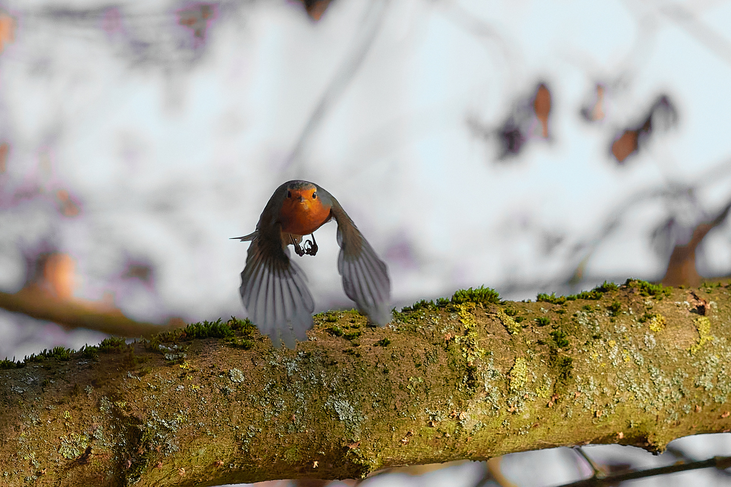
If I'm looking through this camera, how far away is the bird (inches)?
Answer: 19.9 inches.
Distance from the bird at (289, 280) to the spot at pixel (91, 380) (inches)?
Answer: 6.8 inches.
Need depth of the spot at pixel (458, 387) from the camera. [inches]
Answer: 25.1 inches.
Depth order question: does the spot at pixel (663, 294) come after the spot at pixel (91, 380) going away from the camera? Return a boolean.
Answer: True
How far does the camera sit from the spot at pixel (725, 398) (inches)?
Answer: 29.1 inches.
